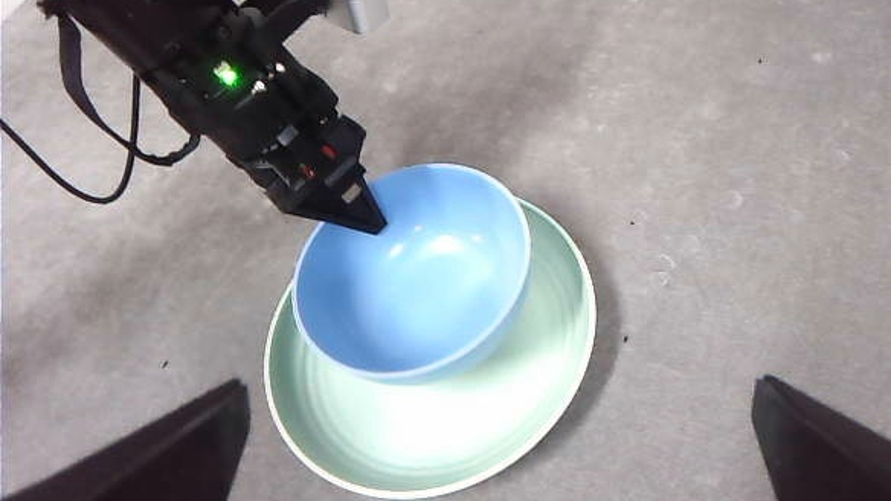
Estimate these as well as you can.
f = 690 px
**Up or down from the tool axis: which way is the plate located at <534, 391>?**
Go down.

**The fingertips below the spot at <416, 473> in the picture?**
No.

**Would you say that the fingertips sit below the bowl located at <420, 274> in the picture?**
Yes.

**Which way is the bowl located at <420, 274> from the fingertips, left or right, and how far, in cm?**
Something like 5.0 cm left.

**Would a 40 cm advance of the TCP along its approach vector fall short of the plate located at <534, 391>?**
no

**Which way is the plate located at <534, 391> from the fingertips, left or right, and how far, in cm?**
Looks like 1.9 cm right.

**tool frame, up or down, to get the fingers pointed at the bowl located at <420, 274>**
You'd move down.

